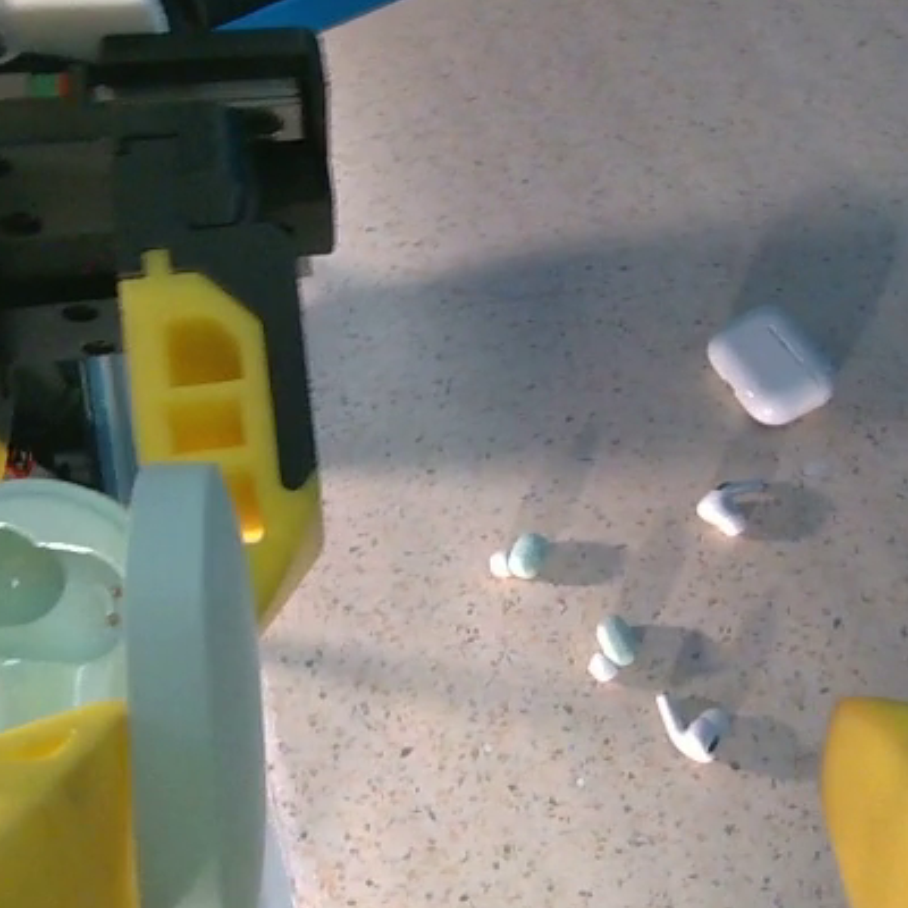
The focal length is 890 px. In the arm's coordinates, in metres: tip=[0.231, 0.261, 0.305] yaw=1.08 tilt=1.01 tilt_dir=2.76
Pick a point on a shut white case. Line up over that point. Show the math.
Shut white case: pixel (770, 364)
Spot straight below the gripper: (623, 895)
Error right in the image ≈ 0.089 m
Error up in the image ≈ 0.219 m
Image right, in the arm's axes = (cos(yaw), sin(yaw)) = (cos(1.08), sin(1.08)) = (0.471, 0.882)
Image up, in the arm's axes = (-sin(yaw), cos(yaw)) = (-0.882, 0.471)
Move = error right * image right + error up * image up = 0.089 * (0.471, 0.882) + 0.219 * (-0.882, 0.471) = (-0.151, 0.182) m
New position = tip + move = (0.231, 0.261) + (-0.151, 0.182) = (0.080, 0.443) m
Distance to move = sqrt((-0.151)^2 + 0.182^2) = 0.236 m
Lined up before moving (within 0.02 m)? 0.236 >= 0.02, so no
